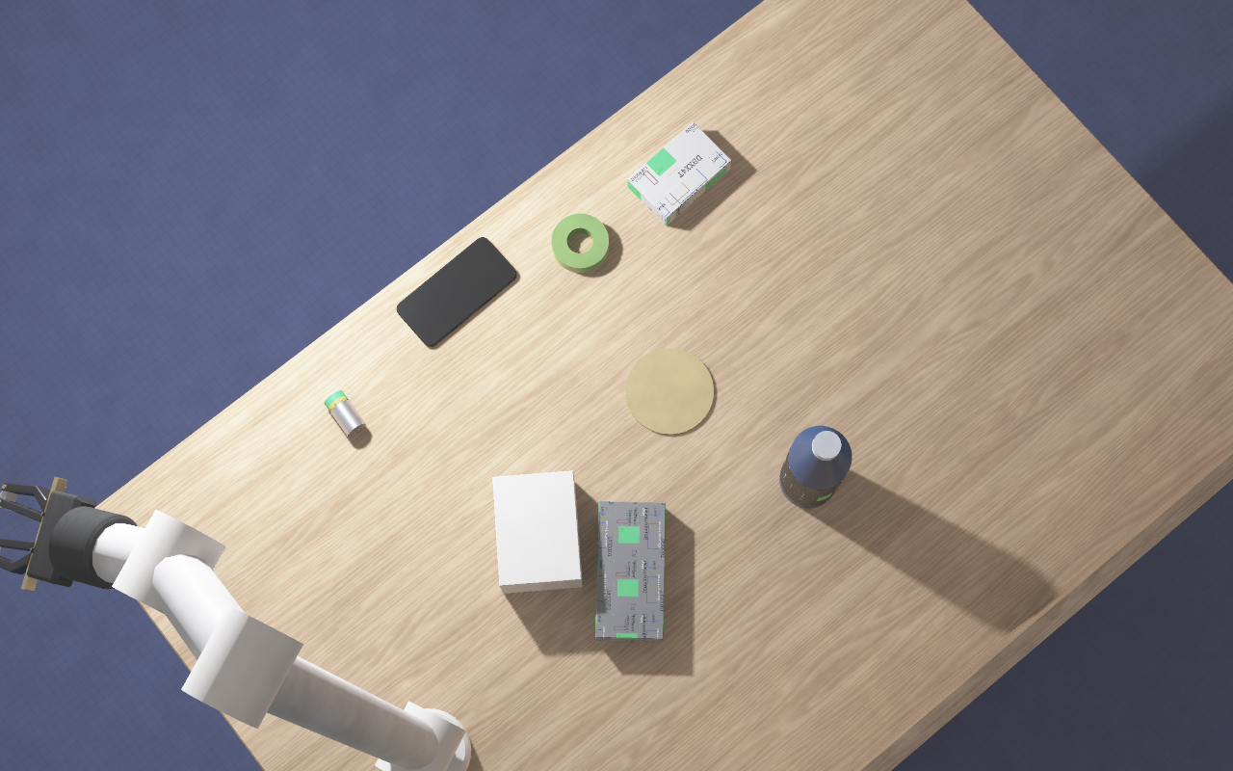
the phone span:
0.14 m.
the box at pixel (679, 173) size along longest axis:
0.11 m.
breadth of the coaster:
0.10 m.
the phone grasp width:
0.07 m.
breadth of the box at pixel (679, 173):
0.07 m.
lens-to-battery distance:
2.06 m.
